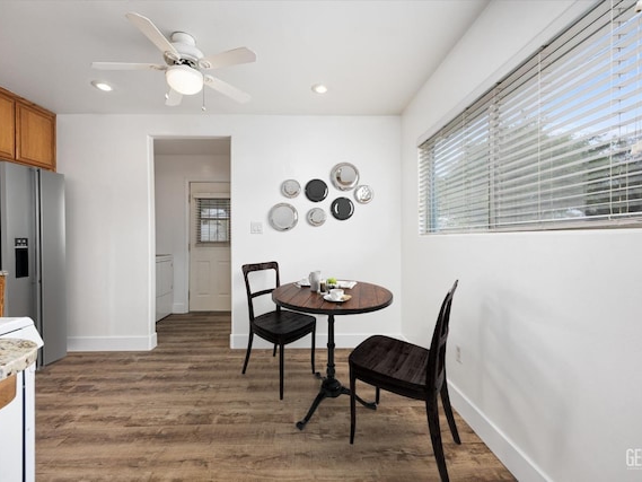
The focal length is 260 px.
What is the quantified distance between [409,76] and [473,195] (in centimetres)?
112

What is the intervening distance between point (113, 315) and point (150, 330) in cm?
42

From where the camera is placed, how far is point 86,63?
1888 mm

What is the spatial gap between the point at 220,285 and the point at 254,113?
2685 mm

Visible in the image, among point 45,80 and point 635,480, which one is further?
point 45,80

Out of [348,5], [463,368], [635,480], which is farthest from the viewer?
[463,368]

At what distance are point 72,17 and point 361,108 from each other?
87.3 inches

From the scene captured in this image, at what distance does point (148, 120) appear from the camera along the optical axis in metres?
2.68

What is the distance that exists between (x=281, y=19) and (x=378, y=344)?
2.07 m

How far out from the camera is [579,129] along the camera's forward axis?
110 cm

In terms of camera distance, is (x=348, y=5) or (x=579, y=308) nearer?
(x=579, y=308)

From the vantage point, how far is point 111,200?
2670mm

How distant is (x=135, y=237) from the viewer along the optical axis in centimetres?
271

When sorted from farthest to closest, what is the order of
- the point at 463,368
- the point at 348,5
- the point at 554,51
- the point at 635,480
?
the point at 463,368, the point at 348,5, the point at 554,51, the point at 635,480

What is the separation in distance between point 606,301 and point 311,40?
201 centimetres

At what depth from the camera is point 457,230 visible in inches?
78.4

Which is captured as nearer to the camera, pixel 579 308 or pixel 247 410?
pixel 579 308

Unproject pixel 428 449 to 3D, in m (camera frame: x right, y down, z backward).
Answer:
(0.59, 1.17, -1.49)

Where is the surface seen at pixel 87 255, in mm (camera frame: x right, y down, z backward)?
(-2495, 155, -2658)

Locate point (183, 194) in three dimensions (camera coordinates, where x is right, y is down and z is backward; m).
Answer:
(-2.22, -0.74, -4.07)

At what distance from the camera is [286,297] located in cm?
173

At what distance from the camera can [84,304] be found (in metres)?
2.65

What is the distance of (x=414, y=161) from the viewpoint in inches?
101
